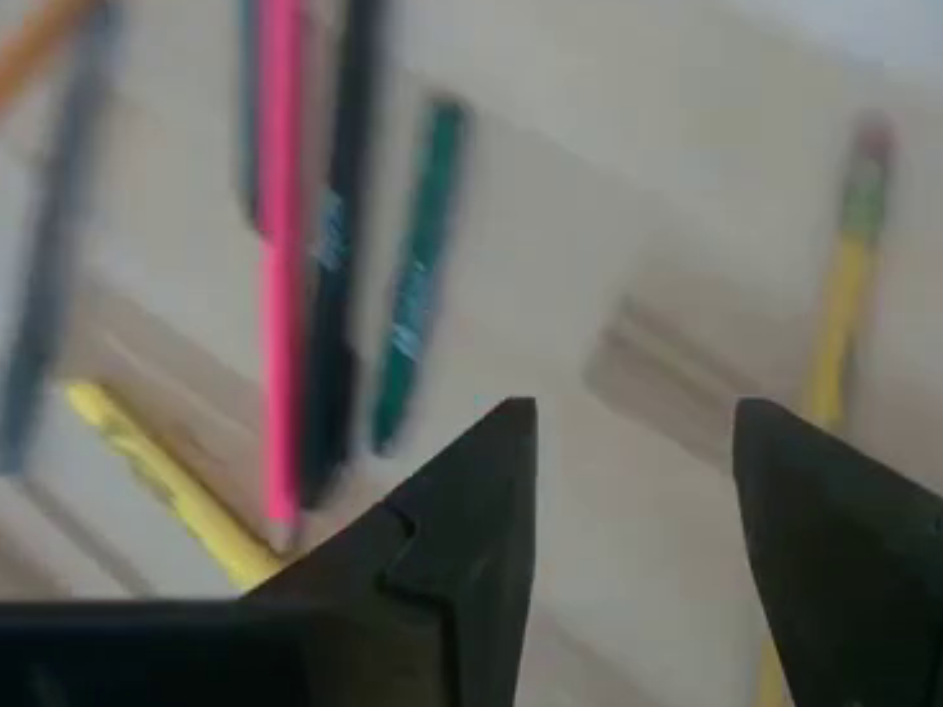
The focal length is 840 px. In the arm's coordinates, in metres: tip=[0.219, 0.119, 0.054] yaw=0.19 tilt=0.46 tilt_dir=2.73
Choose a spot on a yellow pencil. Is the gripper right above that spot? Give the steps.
Yellow pencil: at (831, 347)
Spot straight below the gripper: (739, 341)
Error right in the picture ≈ 0.019 m
Error up in the picture ≈ -0.001 m
Picture right, in the arm's axes = (cos(yaw), sin(yaw)) = (cos(0.19), sin(0.19)) = (0.982, 0.189)
Picture up, in the arm's axes = (-sin(yaw), cos(yaw)) = (-0.189, 0.982)
Move = error right * picture right + error up * picture up = 0.019 * (0.982, 0.189) + (-0.001) * (-0.189, 0.982) = (0.019, 0.003) m
Target = tip + move = (0.219, 0.119) + (0.019, 0.003) = (0.238, 0.122) m
Length of the move = sqrt(0.019^2 + 0.003^2) = 0.019 m
Lined up (within 0.02 m)? 0.019 < 0.02, so yes
